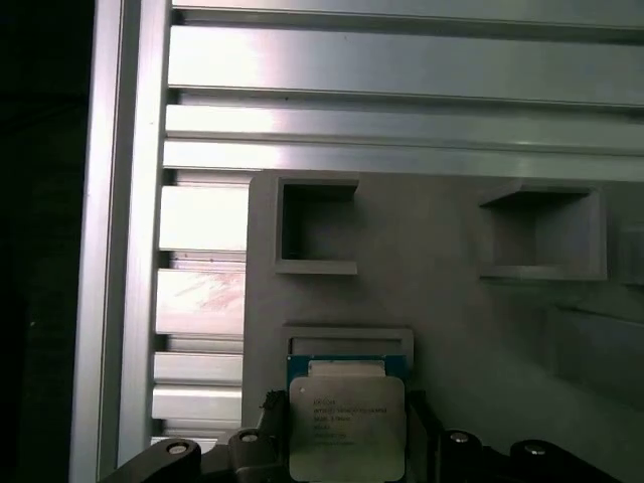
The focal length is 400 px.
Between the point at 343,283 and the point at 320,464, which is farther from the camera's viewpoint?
the point at 343,283

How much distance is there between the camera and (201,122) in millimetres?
195

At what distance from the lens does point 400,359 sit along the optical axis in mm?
157

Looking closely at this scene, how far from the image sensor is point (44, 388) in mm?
985

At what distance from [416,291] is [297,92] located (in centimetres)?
11.1

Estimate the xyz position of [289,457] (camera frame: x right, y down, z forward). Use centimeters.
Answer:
(-1.1, 7.7, 14.4)

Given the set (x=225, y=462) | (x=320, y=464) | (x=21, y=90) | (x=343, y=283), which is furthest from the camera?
(x=21, y=90)

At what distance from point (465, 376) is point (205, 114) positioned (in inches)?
6.96

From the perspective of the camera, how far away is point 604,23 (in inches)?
7.75

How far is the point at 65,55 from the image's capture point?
3.242 ft

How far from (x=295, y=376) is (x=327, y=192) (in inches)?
2.93

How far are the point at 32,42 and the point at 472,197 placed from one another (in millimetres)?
1231

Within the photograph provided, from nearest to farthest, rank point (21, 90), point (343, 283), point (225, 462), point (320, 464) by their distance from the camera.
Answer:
point (225, 462)
point (320, 464)
point (343, 283)
point (21, 90)

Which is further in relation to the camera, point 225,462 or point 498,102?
point 498,102

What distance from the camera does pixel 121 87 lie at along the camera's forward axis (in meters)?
0.193

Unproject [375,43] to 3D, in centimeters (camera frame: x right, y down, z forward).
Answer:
(2.7, -10.0, 19.5)

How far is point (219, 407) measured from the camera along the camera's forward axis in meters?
0.189

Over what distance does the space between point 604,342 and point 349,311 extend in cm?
10.2

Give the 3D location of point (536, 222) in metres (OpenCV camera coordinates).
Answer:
(0.101, -0.011, 0.184)

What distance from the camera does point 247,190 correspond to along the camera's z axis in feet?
0.633

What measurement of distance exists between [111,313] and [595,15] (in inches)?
11.02

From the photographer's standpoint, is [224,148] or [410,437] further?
[224,148]

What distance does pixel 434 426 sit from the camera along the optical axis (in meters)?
0.124
